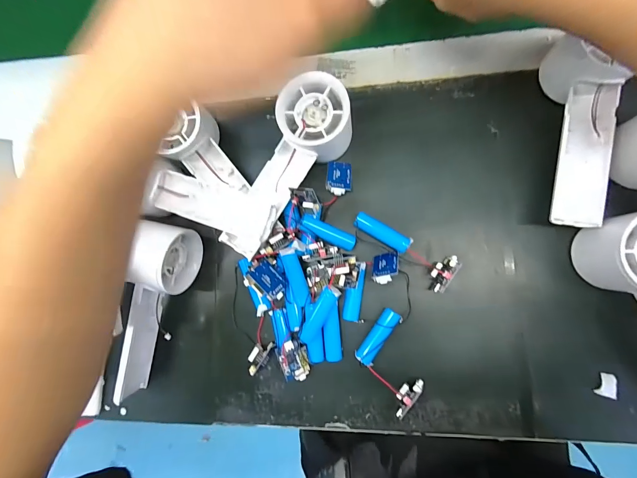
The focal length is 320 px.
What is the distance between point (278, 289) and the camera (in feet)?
0.847

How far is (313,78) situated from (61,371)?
245 millimetres

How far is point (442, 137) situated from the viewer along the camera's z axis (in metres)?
0.282

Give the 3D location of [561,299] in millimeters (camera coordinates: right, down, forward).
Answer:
(199, 49, 260)

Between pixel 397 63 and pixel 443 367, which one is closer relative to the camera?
pixel 443 367

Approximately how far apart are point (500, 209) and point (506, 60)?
0.125 m

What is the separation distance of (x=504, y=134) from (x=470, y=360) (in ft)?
0.625

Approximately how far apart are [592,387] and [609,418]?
0.027 meters

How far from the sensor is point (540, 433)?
9.95 inches

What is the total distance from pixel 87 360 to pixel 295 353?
148 mm

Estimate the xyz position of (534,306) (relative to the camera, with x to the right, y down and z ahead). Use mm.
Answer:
(178, 56, 262)

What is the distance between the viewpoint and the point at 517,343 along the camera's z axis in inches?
10.32

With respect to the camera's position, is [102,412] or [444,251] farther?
[102,412]

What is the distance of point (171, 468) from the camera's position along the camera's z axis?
1.133 ft

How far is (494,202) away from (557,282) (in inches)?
3.24

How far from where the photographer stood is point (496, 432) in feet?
0.841

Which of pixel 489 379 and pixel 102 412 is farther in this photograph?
pixel 102 412

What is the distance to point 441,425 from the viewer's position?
263 millimetres

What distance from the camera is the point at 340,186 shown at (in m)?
0.274

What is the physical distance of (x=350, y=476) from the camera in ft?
0.850

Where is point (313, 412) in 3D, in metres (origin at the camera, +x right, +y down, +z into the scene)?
(-0.004, 0.153, 0.280)
